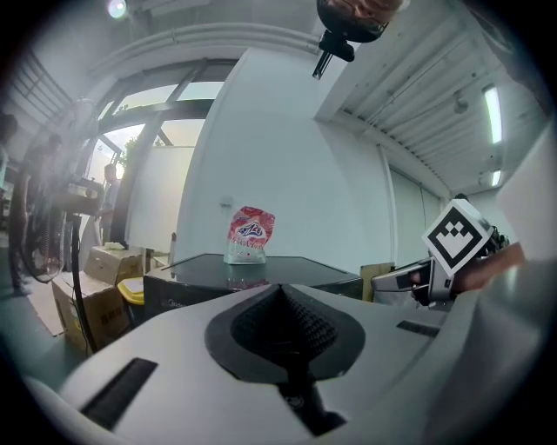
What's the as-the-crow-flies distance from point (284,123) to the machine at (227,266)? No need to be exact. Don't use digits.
Fifty-eight inches
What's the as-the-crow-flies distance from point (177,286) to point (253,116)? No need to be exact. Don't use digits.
Sixty-one inches
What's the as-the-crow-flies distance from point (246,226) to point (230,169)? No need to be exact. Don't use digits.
Twenty-eight inches
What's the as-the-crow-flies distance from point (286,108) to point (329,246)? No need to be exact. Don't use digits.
Sixty-four inches
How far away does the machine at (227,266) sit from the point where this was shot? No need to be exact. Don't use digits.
Eighteen inches
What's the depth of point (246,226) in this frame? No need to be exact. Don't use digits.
Twenty-three inches
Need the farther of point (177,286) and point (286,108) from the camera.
Point (286,108)
